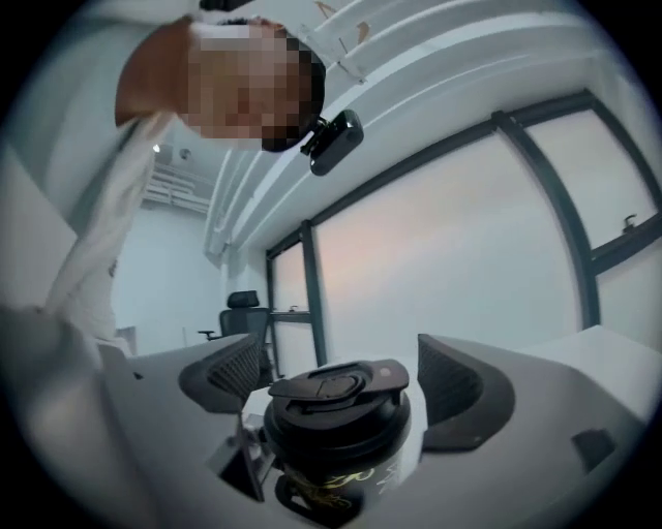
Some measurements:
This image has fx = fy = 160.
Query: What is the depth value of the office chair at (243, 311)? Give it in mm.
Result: 1408 millimeters
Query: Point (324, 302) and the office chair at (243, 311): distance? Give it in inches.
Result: 32.7 inches
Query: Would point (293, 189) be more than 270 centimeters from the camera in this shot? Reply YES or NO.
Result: NO
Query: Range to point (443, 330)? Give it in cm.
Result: 69.3 centimeters
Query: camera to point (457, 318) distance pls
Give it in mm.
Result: 649 millimeters
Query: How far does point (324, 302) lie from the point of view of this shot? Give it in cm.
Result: 137.5 centimeters
